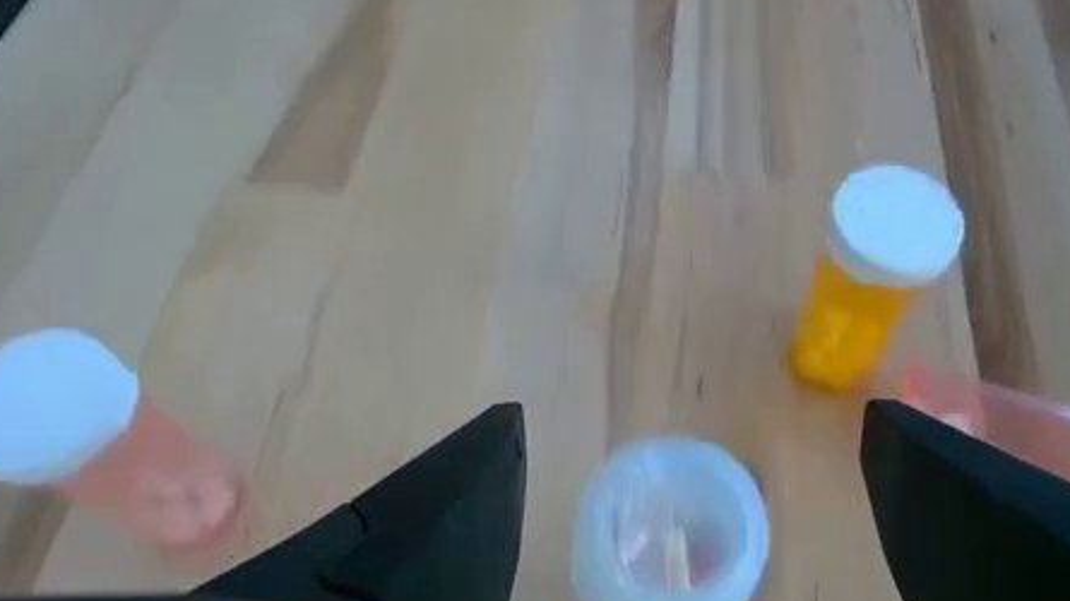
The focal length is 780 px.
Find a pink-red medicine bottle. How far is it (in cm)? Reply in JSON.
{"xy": [54, 421], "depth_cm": 13.0}
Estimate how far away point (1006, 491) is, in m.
0.076
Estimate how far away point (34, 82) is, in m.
0.250
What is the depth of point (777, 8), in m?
0.278
